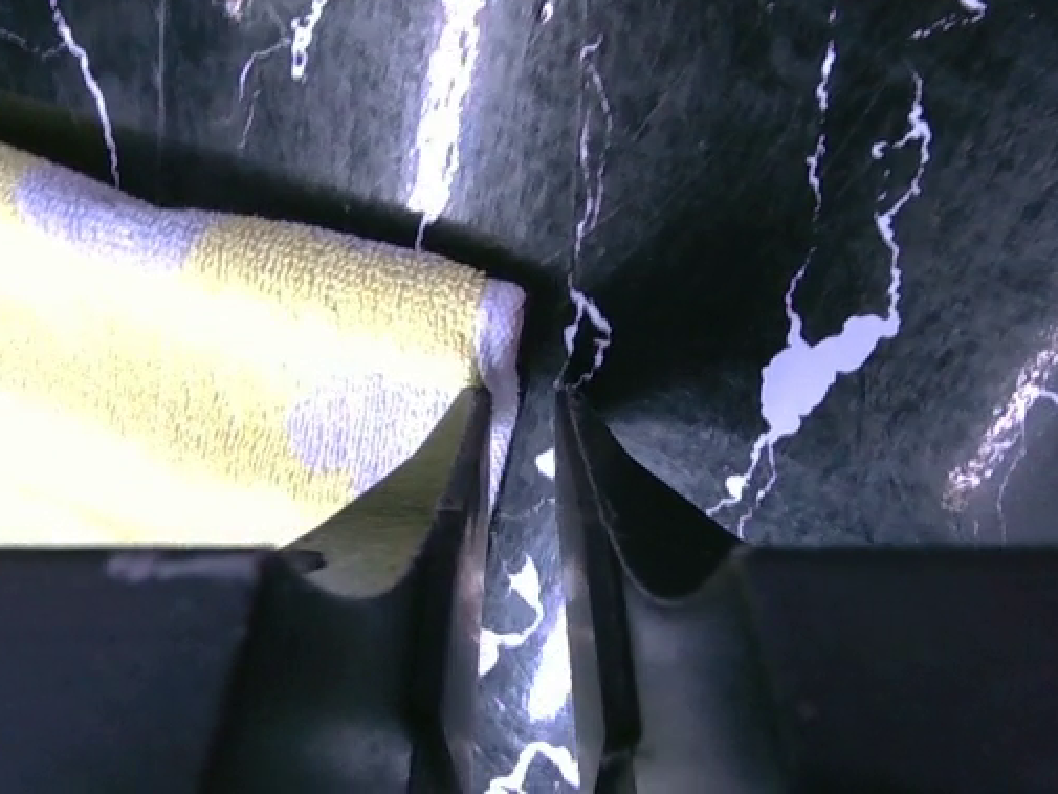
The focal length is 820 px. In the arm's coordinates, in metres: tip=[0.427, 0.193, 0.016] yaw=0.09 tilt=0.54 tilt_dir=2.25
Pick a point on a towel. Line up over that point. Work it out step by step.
Towel: at (91, 365)
Going straight down, the gripper lands at: (520, 406)
Error right in the image ≈ -0.098 m
Error up in the image ≈ -0.006 m (measured parallel to the ground, though from here the point appears above the landing spot)
Image right, in the arm's axes = (cos(yaw), sin(yaw)) = (cos(0.09), sin(0.09)) = (0.996, 0.090)
Image up, in the arm's axes = (-sin(yaw), cos(yaw)) = (-0.090, 0.996)
Move = error right * image right + error up * image up = -0.098 * (0.996, 0.090) + (-0.006) * (-0.090, 0.996) = (-0.097, -0.015) m
New position = tip + move = (0.427, 0.193) + (-0.097, -0.015) = (0.330, 0.178) m
Distance to move = sqrt((-0.097)^2 + (-0.015)^2) = 0.098 m
Lined up already (within 0.02 m)? 0.098 >= 0.02, so no
